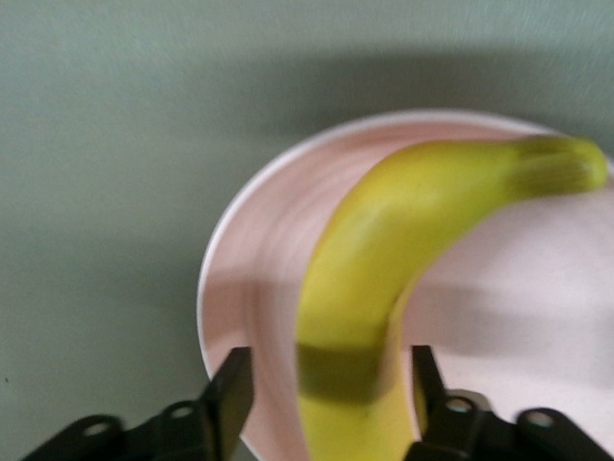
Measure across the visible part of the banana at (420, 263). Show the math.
True span ≈ 12.4 cm
Endpoints: (302, 428), (509, 141)
Apparent span = sqrt((509 - 302)^2 + (428 - 141)^2) = 354 px
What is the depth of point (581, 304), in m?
0.153
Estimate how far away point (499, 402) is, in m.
0.175
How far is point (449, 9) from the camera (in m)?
0.147
